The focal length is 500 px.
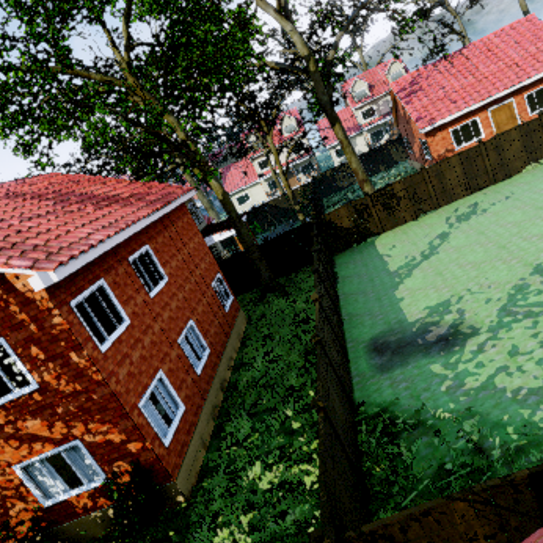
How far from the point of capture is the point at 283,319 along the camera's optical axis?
2281cm

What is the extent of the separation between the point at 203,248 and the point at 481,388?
1495cm

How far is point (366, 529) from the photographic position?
6093mm

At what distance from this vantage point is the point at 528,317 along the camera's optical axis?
13.4 metres

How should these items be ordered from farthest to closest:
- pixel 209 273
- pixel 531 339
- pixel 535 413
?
pixel 209 273, pixel 531 339, pixel 535 413

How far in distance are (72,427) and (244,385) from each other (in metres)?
6.18

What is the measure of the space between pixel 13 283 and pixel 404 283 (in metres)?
14.0

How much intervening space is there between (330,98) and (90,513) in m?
28.5

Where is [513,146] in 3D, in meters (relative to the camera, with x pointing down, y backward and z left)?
(-6.58, -26.72, -13.04)

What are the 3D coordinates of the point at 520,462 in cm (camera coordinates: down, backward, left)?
(355, -868, -463)

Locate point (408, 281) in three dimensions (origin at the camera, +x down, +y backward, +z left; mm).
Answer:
(473, -19969, -5595)

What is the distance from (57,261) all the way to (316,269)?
9.48 meters

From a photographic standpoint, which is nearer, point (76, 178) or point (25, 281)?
point (25, 281)

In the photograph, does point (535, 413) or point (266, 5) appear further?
point (266, 5)

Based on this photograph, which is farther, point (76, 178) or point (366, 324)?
point (76, 178)

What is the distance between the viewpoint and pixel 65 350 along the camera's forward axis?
1179 cm

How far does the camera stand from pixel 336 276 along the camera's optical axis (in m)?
25.0

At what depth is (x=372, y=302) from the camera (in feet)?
64.8

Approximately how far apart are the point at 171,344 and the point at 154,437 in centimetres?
383

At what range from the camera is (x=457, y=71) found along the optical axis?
114 feet

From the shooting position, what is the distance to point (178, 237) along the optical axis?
68.8ft

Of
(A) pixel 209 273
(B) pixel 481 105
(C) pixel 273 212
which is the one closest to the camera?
(A) pixel 209 273

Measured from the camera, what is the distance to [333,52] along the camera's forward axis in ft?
110
